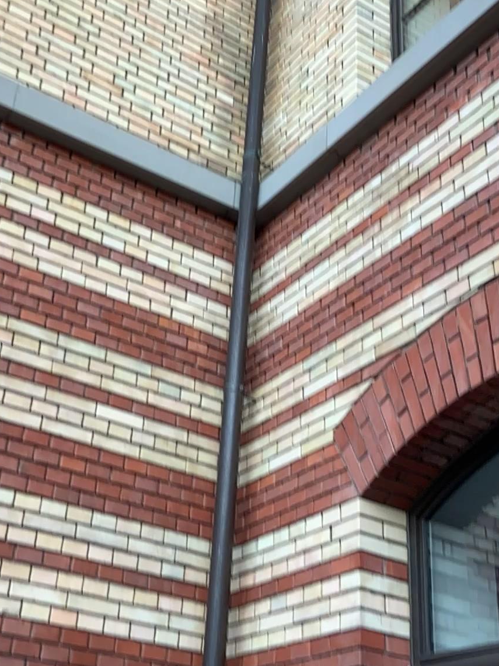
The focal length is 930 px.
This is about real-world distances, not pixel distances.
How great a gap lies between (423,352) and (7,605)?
1.93m

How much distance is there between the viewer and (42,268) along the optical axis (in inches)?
174

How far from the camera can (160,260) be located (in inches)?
190

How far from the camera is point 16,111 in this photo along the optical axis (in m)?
4.61

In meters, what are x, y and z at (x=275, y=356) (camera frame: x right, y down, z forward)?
(0.13, 0.12, 4.69)

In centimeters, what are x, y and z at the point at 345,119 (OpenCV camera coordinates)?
(49, -110, 477)

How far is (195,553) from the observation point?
170 inches

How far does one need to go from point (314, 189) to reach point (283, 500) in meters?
1.66

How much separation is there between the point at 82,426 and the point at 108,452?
0.56 ft

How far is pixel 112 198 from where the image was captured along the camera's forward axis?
4799 mm

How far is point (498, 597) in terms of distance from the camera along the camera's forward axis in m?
3.87

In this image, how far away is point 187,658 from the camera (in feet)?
13.4

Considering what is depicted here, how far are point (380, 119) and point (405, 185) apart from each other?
0.56 meters

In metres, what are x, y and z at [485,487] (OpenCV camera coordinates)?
(1.01, 0.66, 4.05)

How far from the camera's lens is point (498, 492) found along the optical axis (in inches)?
159

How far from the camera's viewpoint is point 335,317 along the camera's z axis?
4302mm
